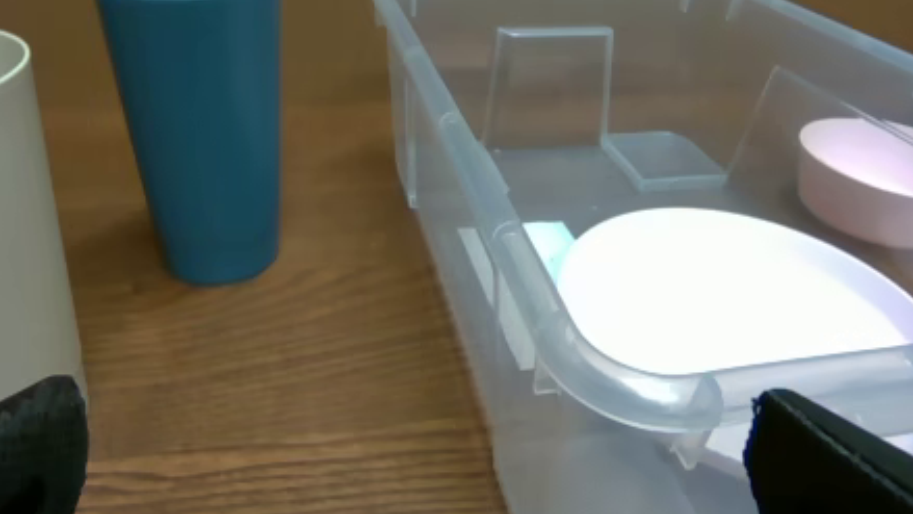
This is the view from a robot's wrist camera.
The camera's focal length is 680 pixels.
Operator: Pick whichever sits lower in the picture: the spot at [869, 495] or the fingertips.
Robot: the spot at [869, 495]
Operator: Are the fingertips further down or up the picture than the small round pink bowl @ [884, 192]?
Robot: down
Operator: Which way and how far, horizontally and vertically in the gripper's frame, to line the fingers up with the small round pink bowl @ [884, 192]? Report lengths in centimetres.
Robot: right 25.6 centimeters; down 10.1 centimeters
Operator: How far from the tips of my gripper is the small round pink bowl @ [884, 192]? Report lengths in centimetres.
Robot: roughly 37.7 centimeters
